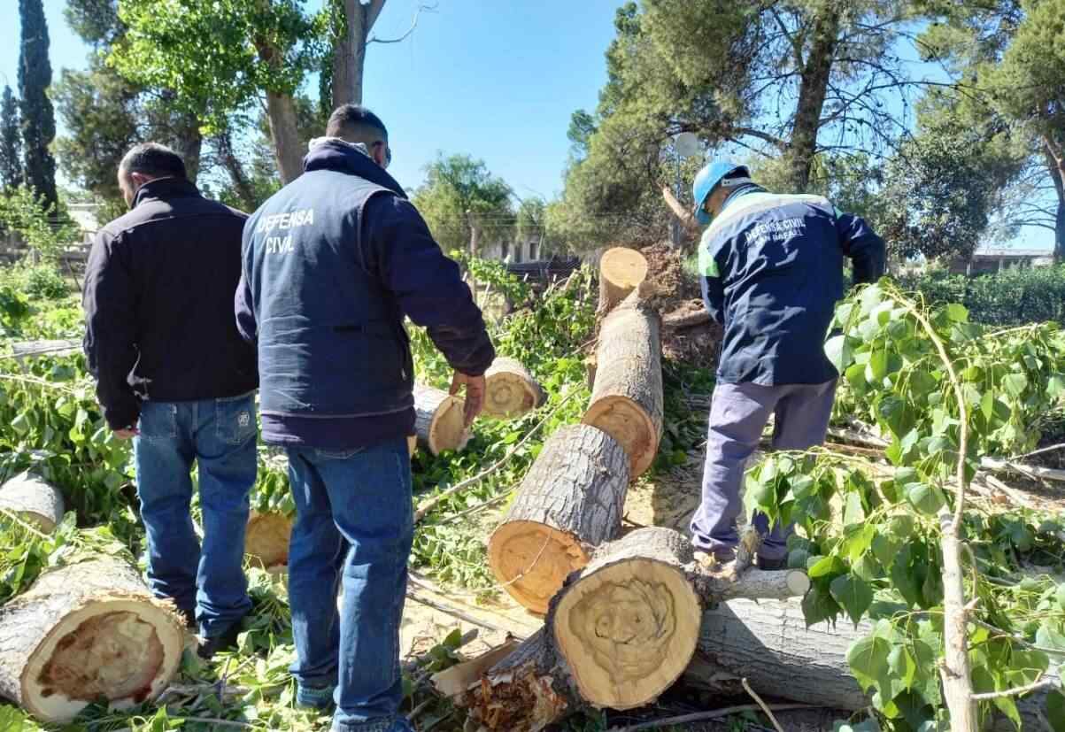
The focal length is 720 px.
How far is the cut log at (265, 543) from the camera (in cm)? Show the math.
Edges: (268, 511), (268, 569)
True span ≈ 28.0 cm
Apparent span = 569 − 511 = 58 px
Distance = focal length × true span ÷ apparent span = 720 × 28.0 ÷ 58 = 347.6 cm
